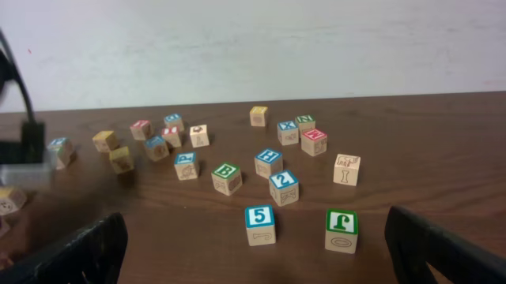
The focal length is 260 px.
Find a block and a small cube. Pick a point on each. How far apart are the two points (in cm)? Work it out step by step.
Block: pixel (341, 232), depth ≈ 24.9 cm
Small cube: pixel (346, 166), depth ≈ 33.1 cm
Gap in the image plane ≈ 6.7 cm
Depth gap = 33.1 - 24.9 = 8.2 cm
Straight-line distance = √(gap in the image plane² + depth gap²) = √(6.7² + 8.2²) = 10.6 cm
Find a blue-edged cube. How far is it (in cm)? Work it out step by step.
Location: (269, 158)
Edges: (254, 163), (282, 163)
Apparent span = 282 - 254 = 28 px
Physical span ≈ 3.9 cm
Distance from the camera = focal length × physical span / apparent span = 260 × 3.9 / 28 = 36.2 cm
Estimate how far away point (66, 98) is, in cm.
70.2
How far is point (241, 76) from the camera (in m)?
0.600
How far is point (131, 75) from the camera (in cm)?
63.7
